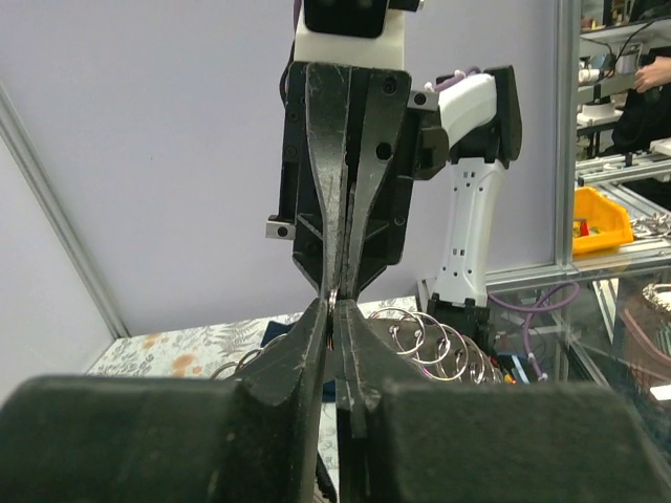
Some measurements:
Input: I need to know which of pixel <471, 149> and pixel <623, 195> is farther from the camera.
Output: pixel <623, 195>
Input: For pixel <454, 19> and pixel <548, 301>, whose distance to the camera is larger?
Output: pixel <548, 301>
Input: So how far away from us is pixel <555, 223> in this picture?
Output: roughly 80.0 cm
